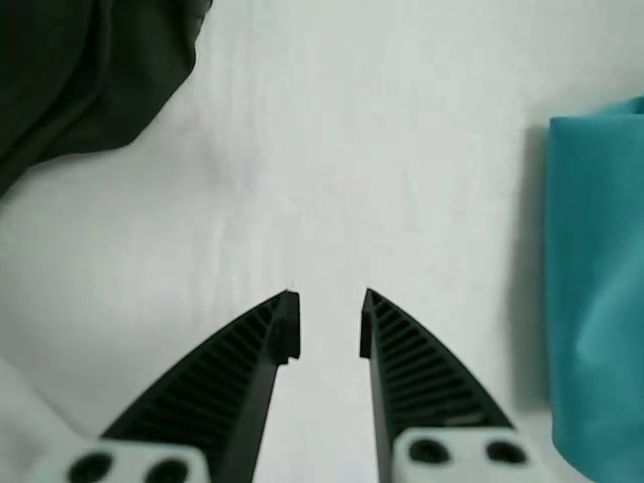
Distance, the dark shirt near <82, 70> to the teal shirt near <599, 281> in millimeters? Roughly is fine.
roughly 201 millimetres
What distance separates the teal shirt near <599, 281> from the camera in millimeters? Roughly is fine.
roughly 169 millimetres
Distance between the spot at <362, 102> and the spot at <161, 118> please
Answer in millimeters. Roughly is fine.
roughly 79 millimetres
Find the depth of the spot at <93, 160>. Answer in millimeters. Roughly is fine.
roughly 183 millimetres
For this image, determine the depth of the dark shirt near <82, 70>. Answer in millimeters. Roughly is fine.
roughly 159 millimetres
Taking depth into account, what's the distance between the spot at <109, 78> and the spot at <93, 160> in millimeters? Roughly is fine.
roughly 37 millimetres
